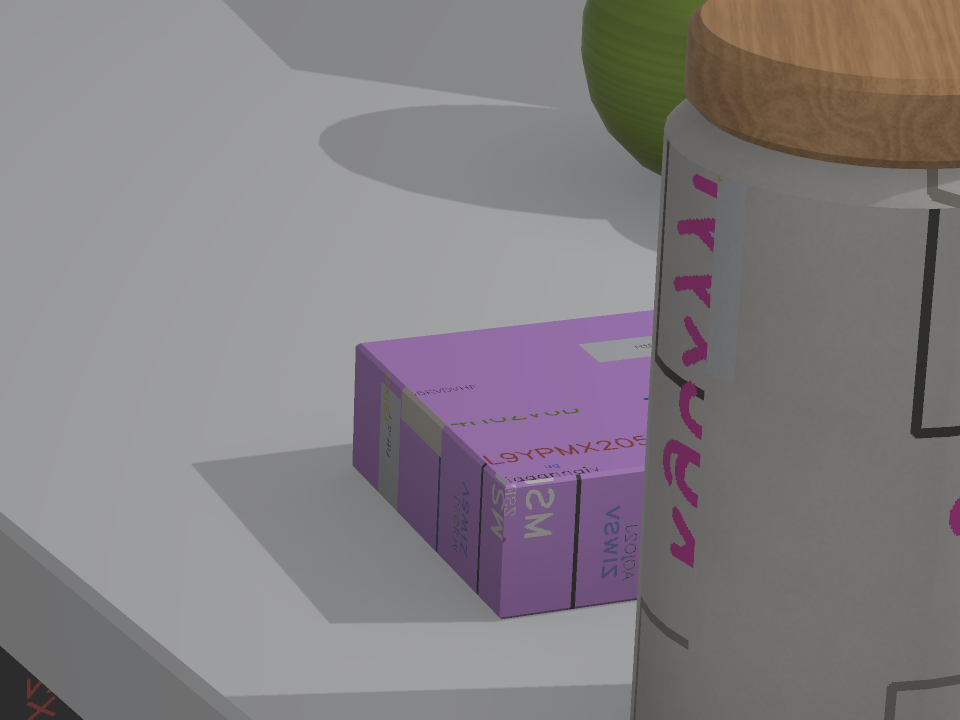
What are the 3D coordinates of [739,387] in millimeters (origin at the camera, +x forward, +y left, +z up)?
(640, -43, -5)

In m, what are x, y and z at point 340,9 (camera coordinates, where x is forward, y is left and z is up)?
(1.137, 0.041, 0.102)

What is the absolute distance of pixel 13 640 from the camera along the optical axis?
78.9cm

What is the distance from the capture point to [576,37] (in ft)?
3.671

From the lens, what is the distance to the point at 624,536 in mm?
753

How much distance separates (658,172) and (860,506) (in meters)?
0.351

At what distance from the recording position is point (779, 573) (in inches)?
25.46

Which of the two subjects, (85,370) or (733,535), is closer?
(733,535)

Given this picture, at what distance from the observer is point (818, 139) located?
2.040 ft

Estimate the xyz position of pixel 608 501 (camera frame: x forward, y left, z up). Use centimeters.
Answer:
(74.9, -2.5, -2.7)

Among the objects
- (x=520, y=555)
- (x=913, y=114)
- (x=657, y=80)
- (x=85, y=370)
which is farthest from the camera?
(x=657, y=80)

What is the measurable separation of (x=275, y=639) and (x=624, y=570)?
7.0cm

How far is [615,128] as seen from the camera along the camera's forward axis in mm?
979

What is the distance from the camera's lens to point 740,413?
0.641 meters

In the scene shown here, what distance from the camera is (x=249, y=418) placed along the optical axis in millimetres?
840

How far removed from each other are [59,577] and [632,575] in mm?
112

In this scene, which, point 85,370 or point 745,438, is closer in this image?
point 745,438

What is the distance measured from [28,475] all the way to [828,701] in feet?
0.719

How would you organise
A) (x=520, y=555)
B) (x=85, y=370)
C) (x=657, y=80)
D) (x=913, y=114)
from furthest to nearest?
(x=657, y=80) → (x=85, y=370) → (x=520, y=555) → (x=913, y=114)

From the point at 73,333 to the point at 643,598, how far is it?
24.4cm

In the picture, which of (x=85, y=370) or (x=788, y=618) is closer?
(x=788, y=618)

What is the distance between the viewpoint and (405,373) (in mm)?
790
